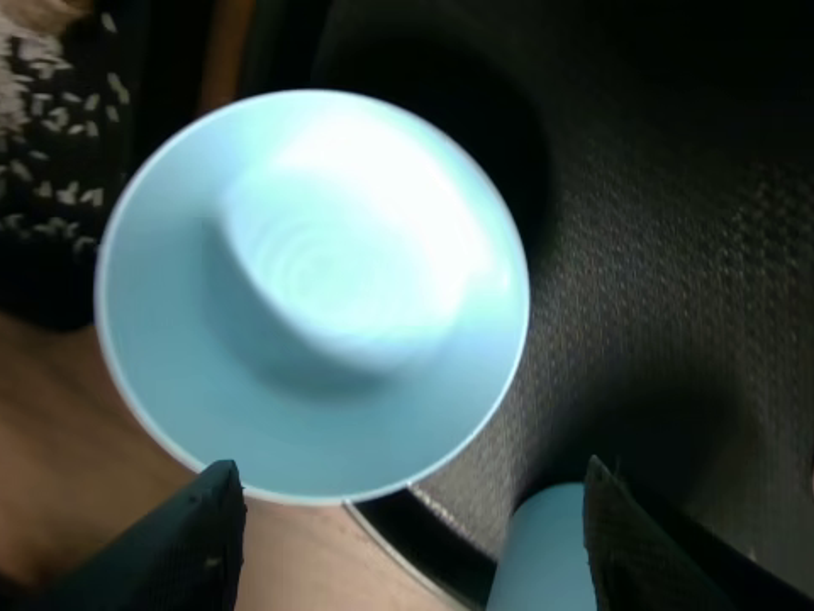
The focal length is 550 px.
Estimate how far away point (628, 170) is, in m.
0.18
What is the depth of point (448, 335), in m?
0.19
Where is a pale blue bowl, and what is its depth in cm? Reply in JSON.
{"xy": [311, 282], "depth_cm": 19.8}
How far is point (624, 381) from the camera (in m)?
0.20
